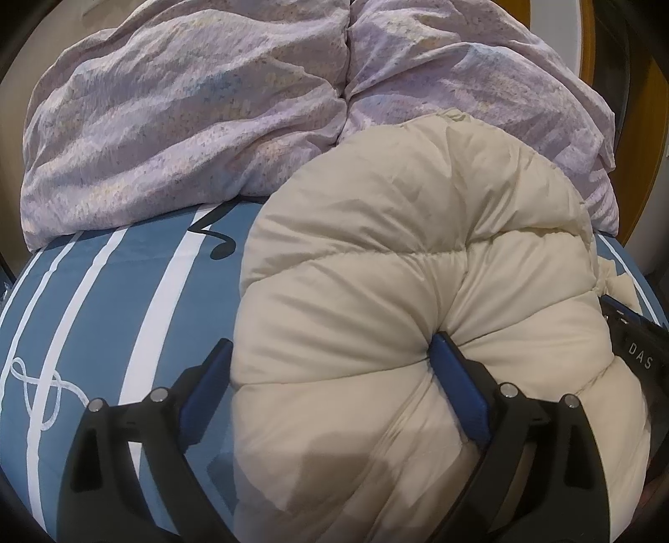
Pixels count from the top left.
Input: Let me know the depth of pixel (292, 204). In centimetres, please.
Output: I'd say 10.8 cm.
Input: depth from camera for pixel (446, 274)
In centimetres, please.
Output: Roughly 10.3 cm.
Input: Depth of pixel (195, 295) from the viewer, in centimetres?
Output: Approximately 18.3 cm.
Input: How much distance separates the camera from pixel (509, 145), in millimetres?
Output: It's about 99 mm away.
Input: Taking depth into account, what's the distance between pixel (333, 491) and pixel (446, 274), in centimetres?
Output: Estimated: 9.7 cm.
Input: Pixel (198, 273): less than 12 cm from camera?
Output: No.
